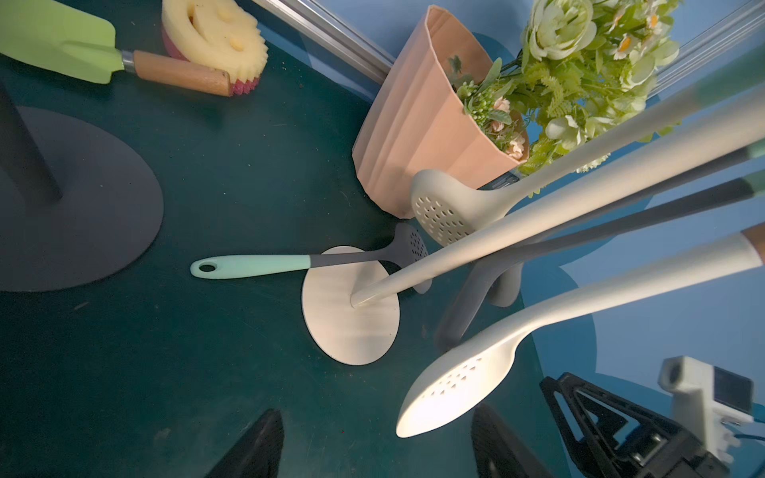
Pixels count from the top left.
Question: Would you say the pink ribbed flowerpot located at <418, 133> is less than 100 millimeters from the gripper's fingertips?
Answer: no

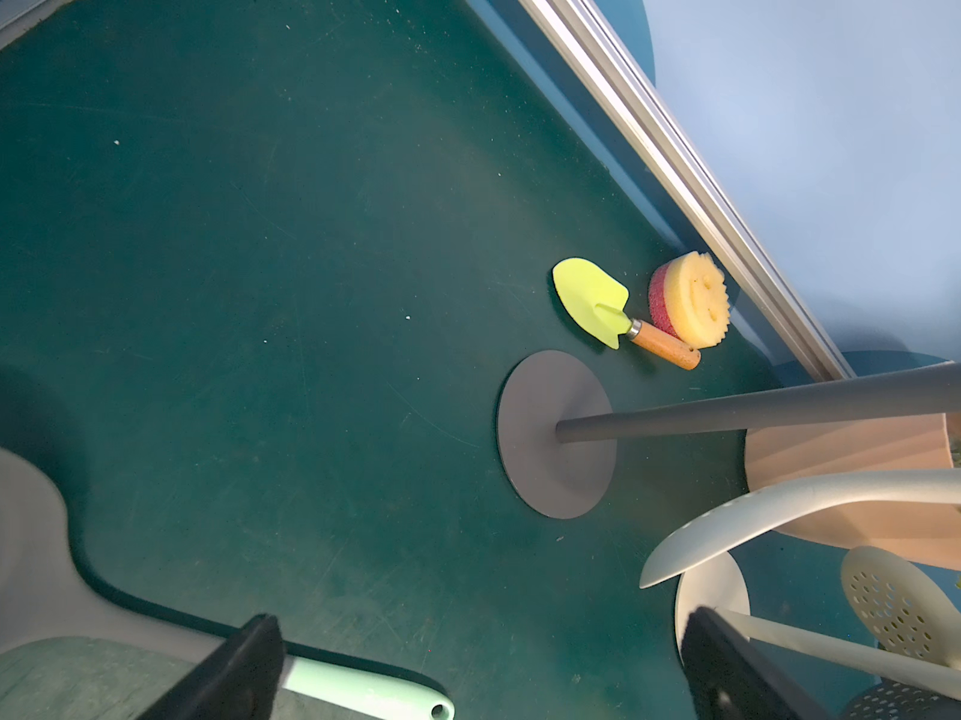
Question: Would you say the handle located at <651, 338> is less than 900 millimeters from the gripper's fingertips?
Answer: yes

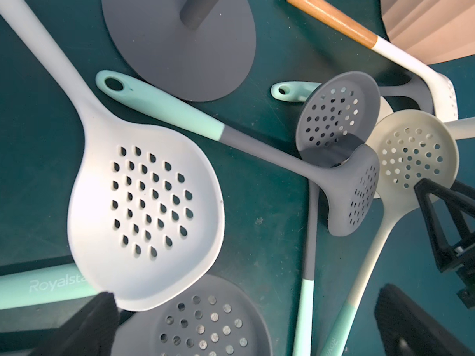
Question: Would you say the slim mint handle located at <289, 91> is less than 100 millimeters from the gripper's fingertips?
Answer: no

